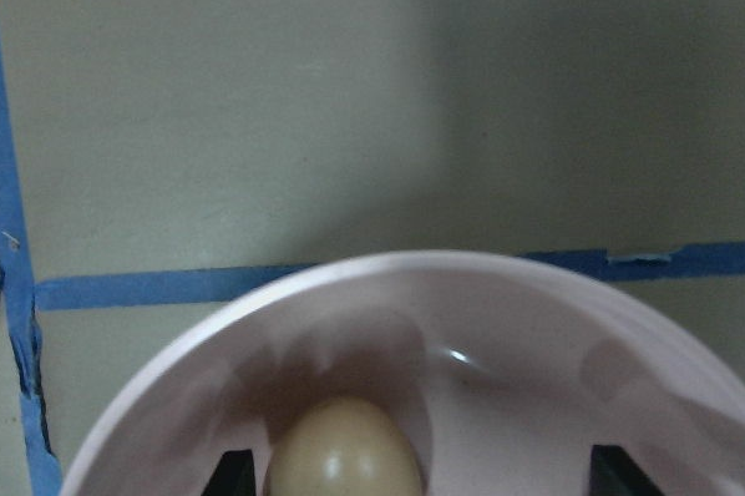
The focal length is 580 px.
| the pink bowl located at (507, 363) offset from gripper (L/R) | 2.6cm right |
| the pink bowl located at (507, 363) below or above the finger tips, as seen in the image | above |
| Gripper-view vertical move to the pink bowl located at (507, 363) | up |
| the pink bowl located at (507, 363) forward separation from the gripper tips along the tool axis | 0.6cm |
